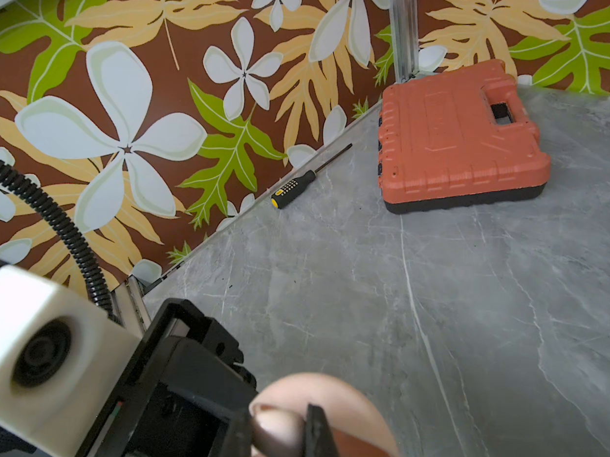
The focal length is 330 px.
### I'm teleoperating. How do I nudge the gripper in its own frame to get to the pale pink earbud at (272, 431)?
Right by 0 millimetres, down by 4 millimetres, forward by 2 millimetres

